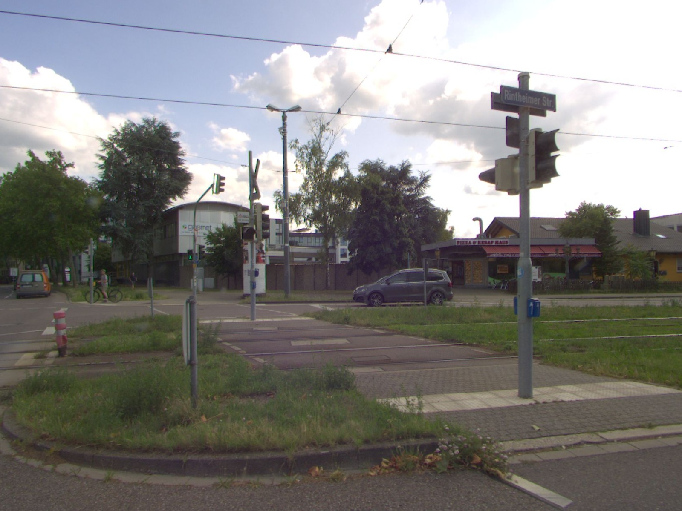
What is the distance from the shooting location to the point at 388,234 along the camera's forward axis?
1181 inches

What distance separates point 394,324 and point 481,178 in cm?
729

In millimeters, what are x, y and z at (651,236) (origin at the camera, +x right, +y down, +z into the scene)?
(31878, -1874, 42155)

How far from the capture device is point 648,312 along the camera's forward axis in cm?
1466

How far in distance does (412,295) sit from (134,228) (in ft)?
123

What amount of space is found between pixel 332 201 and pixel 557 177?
28825 mm

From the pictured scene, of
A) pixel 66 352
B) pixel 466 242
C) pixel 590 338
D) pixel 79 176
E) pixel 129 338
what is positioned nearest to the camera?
pixel 66 352

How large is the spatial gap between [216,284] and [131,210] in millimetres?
12056

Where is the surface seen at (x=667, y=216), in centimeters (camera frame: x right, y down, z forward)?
(4267, -487, 5357)

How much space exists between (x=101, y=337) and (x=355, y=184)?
949 inches

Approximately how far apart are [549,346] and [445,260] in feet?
99.4

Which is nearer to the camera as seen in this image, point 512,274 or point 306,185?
point 306,185

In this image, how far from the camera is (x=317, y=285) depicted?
124ft

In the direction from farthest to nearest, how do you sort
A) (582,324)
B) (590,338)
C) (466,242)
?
(466,242)
(582,324)
(590,338)

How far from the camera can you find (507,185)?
5.00 metres

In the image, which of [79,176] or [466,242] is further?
[79,176]

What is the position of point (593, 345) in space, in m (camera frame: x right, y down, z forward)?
(5.05, 1.74, 8.20)

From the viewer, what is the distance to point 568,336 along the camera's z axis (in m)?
9.73

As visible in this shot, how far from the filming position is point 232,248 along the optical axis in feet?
122

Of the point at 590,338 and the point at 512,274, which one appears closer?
the point at 590,338

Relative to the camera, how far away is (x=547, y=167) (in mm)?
4408

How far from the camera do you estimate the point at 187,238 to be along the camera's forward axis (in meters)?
47.6

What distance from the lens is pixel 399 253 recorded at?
102 ft
